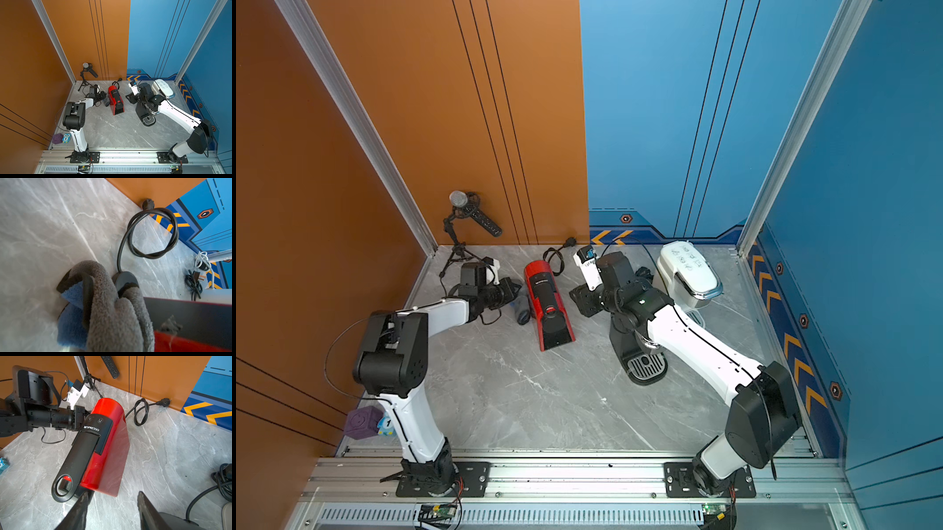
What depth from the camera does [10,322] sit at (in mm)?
103

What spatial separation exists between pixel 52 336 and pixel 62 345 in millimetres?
23

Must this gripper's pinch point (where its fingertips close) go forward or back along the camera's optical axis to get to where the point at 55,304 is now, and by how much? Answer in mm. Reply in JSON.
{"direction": "forward", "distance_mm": 31}

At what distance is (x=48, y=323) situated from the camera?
0.392 feet

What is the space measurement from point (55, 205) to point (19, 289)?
116 millimetres

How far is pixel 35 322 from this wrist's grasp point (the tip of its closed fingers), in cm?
9.6

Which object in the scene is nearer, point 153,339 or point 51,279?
point 153,339

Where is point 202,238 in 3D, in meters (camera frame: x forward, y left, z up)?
(0.474, -0.440, 0.126)

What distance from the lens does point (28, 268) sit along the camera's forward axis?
4.68 inches

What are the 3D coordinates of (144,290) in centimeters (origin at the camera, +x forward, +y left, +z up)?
(22.8, -6.8, -5.7)

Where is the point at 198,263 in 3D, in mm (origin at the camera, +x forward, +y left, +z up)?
(496, -435, 6)

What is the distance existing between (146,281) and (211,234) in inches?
18.03

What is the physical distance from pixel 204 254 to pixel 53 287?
65.3cm

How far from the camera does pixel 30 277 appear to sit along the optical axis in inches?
4.65

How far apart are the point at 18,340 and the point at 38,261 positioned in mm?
79

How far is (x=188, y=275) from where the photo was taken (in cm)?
38.7

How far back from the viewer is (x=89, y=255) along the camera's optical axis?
165 millimetres

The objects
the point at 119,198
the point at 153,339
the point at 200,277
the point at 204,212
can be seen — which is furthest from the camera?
the point at 200,277

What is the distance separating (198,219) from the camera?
0.36m

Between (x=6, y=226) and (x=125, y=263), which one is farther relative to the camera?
(x=125, y=263)

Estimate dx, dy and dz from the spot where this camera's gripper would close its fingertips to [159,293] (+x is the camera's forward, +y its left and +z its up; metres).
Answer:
(0.166, -0.116, -0.024)

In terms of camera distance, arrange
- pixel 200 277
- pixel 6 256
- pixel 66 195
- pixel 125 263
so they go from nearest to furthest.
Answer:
pixel 6 256
pixel 66 195
pixel 125 263
pixel 200 277

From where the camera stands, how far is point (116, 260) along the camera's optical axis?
7.73 inches

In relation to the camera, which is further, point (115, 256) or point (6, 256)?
point (115, 256)

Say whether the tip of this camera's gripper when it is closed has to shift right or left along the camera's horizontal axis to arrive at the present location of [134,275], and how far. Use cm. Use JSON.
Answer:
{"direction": "right", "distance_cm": 3.8}

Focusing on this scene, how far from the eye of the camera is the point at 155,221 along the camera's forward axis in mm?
331
